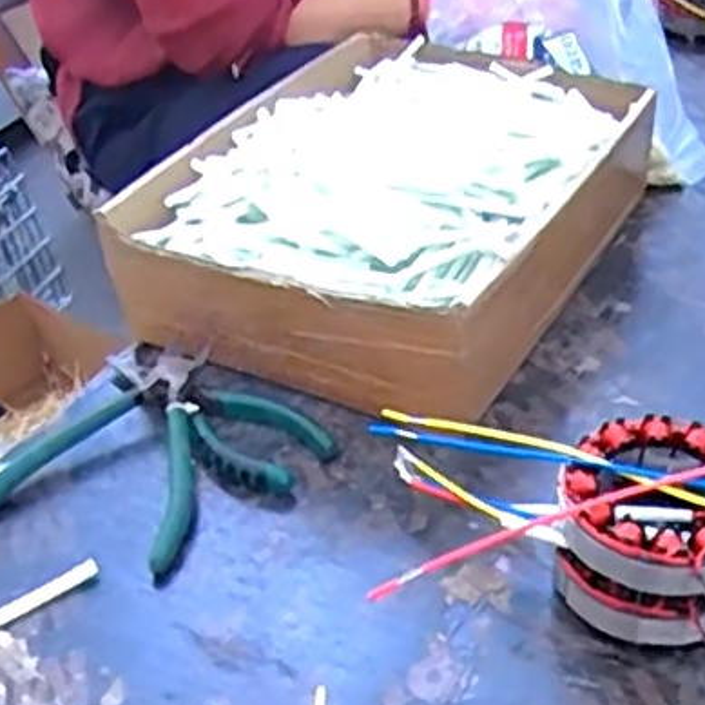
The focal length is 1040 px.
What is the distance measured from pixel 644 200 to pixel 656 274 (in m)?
0.094

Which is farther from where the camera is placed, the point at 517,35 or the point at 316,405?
the point at 517,35

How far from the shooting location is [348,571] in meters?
0.498

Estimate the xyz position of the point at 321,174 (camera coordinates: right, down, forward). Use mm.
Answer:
(-17, -99, 581)

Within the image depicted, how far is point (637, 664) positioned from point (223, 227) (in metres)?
0.334

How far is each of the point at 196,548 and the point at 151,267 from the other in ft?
0.564

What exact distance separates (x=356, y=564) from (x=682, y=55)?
0.675 meters

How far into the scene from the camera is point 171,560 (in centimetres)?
51.8

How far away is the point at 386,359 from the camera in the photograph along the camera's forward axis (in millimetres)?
554

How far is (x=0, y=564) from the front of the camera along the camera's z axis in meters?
0.523

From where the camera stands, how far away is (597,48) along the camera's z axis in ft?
2.417

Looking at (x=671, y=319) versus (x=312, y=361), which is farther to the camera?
(x=671, y=319)

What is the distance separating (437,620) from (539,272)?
207mm

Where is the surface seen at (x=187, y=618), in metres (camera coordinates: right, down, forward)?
(-0.075, 0.122, 0.486)

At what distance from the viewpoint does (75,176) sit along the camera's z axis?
1.230 metres

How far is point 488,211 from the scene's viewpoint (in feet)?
1.988

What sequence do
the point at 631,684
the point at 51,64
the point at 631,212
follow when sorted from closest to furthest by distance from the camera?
1. the point at 631,684
2. the point at 631,212
3. the point at 51,64

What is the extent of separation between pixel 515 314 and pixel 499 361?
0.101 feet

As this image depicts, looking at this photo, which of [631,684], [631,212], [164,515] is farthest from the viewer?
[631,212]

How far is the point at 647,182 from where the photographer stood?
29.78 inches

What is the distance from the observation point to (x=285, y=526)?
52.8 cm

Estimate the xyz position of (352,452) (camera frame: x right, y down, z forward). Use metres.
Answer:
(0.000, 0.054, 0.563)
